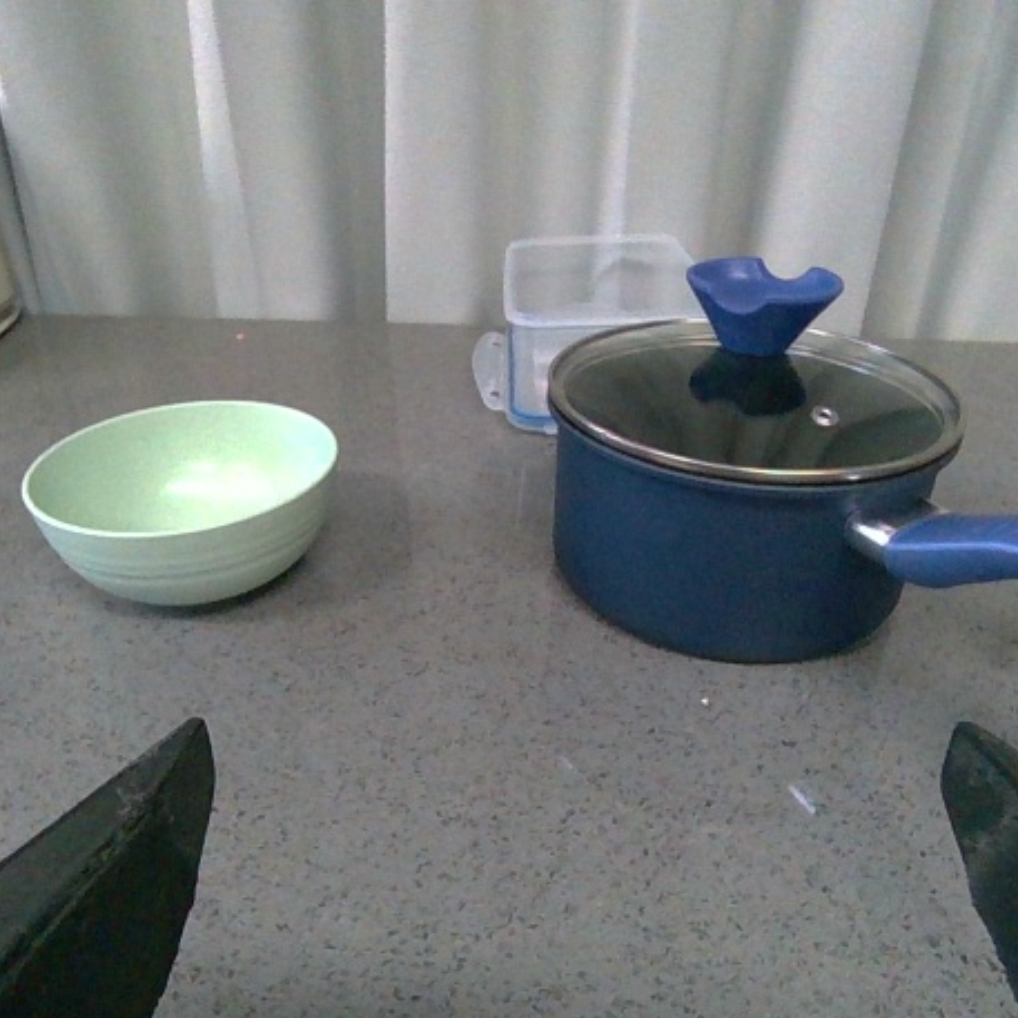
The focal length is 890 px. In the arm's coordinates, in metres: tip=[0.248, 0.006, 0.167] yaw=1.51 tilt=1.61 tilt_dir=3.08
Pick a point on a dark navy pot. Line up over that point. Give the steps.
Dark navy pot: at (756, 497)
Going straight down, the gripper lands: below the image
Offset right in the image ~ 0.082 m
Offset up in the image ~ 0.198 m
Image right, in the arm's axes = (cos(yaw), sin(yaw)) = (cos(1.51), sin(1.51)) = (0.061, 0.998)
Image up, in the arm's axes = (-sin(yaw), cos(yaw)) = (-0.998, 0.061)
Move = offset right * image right + offset up * image up = 0.082 * (0.061, 0.998) + 0.198 * (-0.998, 0.061) = (-0.193, 0.094) m
Goal = tip + move = (0.248, 0.006) + (-0.193, 0.094) = (0.055, 0.100) m
Distance to move = sqrt((-0.193)**2 + 0.094**2) = 0.215 m
Lined up before the move (within 0.02 m)? 0.215 >= 0.02, so no
